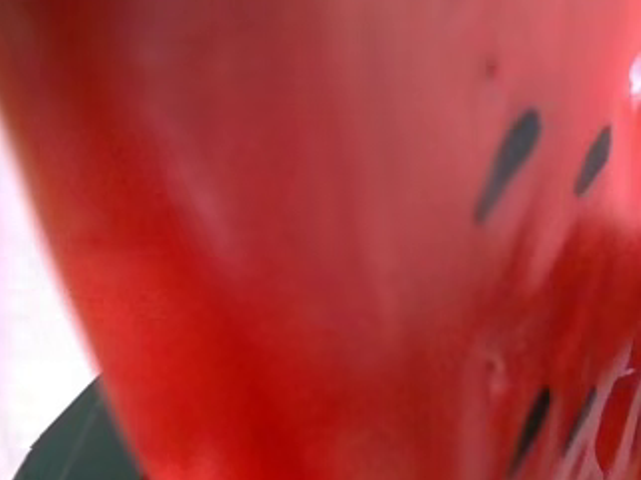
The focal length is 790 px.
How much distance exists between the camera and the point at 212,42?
66 mm

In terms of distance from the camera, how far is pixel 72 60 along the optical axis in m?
0.064

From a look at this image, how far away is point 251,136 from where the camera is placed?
0.223ft

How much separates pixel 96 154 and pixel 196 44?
1.2 centimetres

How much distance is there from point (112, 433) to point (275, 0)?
1.60 inches

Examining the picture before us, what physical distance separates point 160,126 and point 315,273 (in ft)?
0.060

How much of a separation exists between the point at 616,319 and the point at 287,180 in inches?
1.38

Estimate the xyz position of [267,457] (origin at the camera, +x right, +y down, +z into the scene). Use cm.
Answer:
(-0.4, 1.9, 6.8)

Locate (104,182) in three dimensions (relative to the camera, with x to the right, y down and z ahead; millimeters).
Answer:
(-17, -5, 65)

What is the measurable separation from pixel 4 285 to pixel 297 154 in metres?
0.086

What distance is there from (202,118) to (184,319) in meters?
0.017

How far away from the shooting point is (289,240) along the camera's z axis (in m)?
0.070

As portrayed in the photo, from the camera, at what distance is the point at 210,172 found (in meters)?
0.067

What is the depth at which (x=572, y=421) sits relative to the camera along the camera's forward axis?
0.073 meters

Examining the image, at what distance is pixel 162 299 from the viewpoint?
68 millimetres

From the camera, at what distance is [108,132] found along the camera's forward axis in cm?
6.5

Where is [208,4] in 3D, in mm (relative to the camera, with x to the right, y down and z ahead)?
(-9, -19, 66)

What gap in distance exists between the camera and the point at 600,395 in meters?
0.075
